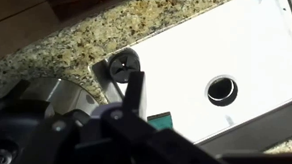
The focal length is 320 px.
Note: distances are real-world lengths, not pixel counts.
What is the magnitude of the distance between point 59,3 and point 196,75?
2.677ft

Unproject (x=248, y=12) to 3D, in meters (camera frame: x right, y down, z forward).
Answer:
(0.276, -0.187, 0.843)

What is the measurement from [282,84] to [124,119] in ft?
2.950

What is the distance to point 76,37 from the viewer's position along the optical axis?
688mm

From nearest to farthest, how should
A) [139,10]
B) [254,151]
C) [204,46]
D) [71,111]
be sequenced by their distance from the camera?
[71,111], [139,10], [254,151], [204,46]

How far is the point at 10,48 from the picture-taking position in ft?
2.889

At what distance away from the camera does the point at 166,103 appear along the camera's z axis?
93.0cm

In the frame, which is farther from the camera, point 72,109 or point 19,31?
point 19,31

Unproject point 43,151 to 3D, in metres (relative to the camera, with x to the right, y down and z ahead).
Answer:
(-0.030, 0.020, 0.101)

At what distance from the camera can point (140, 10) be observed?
672 millimetres

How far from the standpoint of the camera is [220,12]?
2.775 ft

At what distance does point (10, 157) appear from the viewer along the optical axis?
1.577 feet

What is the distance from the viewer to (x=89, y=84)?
72.6 cm

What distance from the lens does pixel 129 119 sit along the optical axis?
4.57 inches

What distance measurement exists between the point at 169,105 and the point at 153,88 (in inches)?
2.65

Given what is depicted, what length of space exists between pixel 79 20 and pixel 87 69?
10.8 centimetres
